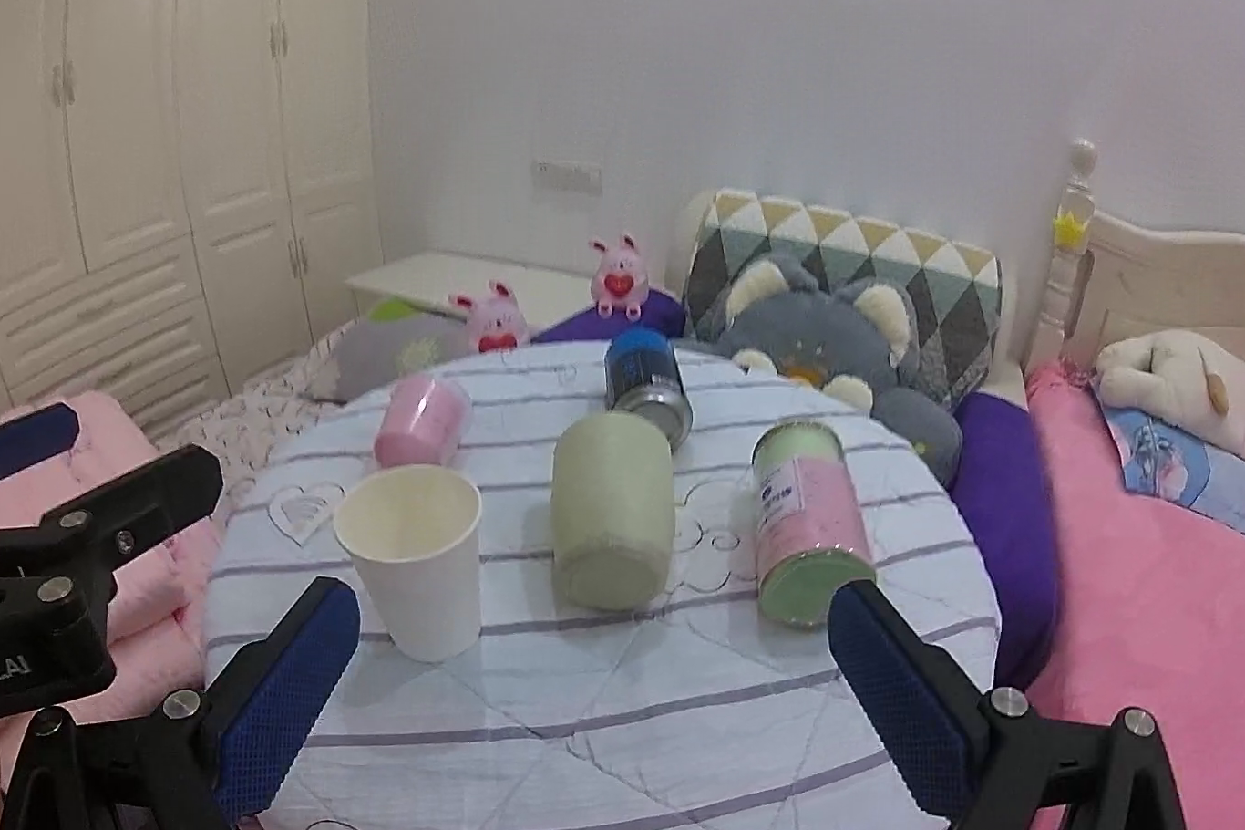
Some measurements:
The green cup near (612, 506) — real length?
11.9 cm.
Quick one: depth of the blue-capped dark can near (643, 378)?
42.8 cm.
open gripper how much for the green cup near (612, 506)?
7.0 cm.
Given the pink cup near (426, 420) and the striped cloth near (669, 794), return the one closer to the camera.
The striped cloth.
